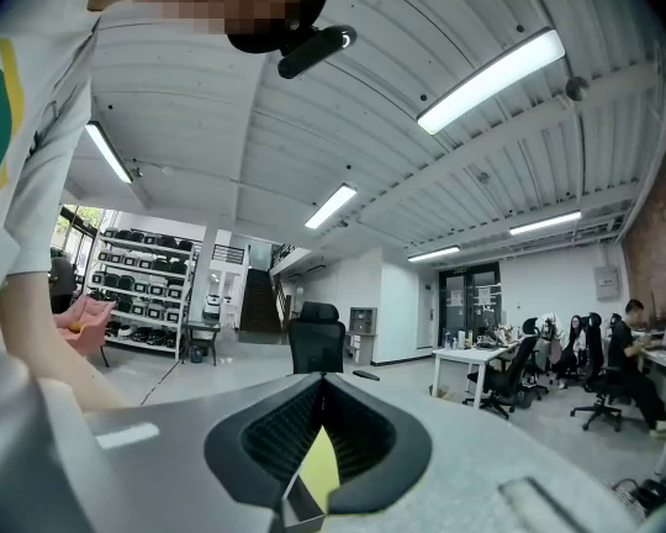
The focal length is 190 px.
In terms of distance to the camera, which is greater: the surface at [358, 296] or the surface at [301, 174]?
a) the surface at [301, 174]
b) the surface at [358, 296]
b) the surface at [358, 296]
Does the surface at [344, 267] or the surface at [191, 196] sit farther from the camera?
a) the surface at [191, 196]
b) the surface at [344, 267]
b) the surface at [344, 267]
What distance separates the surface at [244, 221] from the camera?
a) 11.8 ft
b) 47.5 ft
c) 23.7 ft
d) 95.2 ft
a) 11.8 ft
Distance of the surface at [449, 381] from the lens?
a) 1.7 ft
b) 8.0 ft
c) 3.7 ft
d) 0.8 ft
b) 8.0 ft
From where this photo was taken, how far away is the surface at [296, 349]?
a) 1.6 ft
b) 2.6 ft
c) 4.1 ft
c) 4.1 ft
